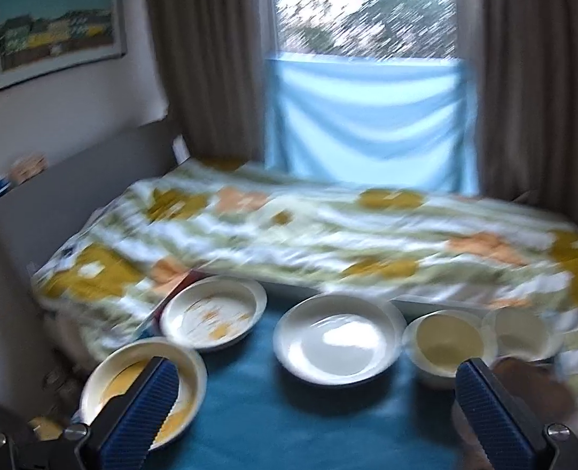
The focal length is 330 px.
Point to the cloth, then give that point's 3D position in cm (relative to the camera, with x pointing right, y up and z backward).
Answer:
(304,459), at (1.4, -25.2, -30.8)

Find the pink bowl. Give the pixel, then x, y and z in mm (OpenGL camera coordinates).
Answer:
(537, 384), at (310, -181, -293)

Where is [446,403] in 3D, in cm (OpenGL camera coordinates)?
(20.0, -21.4, -34.5)

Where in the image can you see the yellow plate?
[120,381]

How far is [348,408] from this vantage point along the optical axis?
0.36m

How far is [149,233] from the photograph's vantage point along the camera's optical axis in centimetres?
112.2

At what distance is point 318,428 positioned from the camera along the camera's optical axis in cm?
34.3

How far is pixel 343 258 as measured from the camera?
0.97 meters

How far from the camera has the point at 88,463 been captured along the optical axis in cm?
6.1

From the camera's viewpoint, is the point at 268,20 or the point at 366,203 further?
the point at 268,20

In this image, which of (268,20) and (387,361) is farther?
(268,20)

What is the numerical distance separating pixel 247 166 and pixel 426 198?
0.91m

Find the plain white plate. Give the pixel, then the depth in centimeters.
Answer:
(339, 339), 46.0 centimeters

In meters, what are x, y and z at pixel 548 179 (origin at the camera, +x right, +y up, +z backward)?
(1.163, 0.287, -1.139)

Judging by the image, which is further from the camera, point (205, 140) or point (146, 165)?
point (205, 140)

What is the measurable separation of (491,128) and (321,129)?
0.84m

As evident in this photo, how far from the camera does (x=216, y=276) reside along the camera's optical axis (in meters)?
0.61

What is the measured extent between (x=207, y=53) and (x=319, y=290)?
1543mm

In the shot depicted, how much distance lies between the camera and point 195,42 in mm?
1512

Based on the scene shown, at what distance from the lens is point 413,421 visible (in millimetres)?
333

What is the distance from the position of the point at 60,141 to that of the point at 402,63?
164.5 cm
